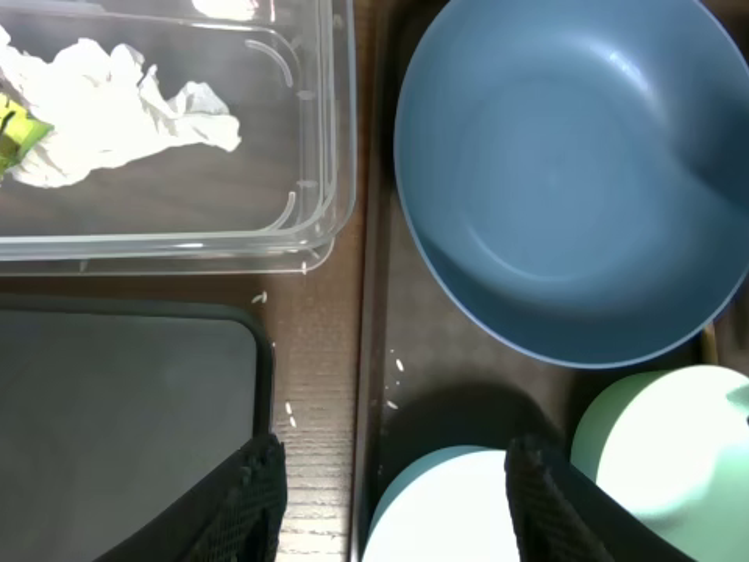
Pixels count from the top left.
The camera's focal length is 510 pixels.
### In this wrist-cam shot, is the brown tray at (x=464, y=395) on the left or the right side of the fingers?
right

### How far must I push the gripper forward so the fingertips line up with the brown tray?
15.4 centimetres

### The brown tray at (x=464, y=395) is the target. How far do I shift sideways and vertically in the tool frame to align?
3.9 centimetres to the right; 10.8 centimetres down

